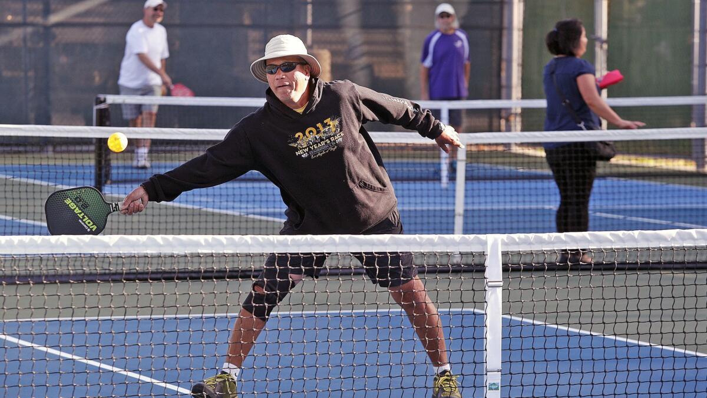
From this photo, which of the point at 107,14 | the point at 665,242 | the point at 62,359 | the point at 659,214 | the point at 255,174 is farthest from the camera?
the point at 107,14

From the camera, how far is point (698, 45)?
2935 centimetres

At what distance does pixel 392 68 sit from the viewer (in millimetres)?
32179

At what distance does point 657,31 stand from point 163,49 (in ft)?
32.3

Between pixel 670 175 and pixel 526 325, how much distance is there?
11940mm

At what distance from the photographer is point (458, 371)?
9.32m

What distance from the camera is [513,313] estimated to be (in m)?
11.5

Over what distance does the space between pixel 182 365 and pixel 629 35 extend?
897 inches

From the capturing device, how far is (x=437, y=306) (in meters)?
11.1

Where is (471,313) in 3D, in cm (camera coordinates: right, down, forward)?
(67, 65, 1154)

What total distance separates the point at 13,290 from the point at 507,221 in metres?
6.31

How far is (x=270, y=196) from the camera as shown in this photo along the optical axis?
22.0m

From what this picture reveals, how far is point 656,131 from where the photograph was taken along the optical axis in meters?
14.8

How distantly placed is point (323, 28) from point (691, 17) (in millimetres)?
5612

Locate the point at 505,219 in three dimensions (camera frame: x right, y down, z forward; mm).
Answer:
(1417, 193, 18980)

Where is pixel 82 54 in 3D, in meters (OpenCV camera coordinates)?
(-4.05, -2.16, 30.41)

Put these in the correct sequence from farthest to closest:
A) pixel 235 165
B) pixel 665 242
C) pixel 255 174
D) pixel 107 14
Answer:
pixel 107 14 > pixel 255 174 > pixel 235 165 > pixel 665 242

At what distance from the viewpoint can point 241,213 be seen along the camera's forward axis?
19120mm

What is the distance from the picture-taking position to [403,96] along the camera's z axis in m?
32.4

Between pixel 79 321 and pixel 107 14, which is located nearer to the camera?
pixel 79 321

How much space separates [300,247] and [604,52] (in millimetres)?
24289

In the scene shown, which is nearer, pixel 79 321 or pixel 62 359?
pixel 62 359

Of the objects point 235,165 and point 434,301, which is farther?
point 434,301
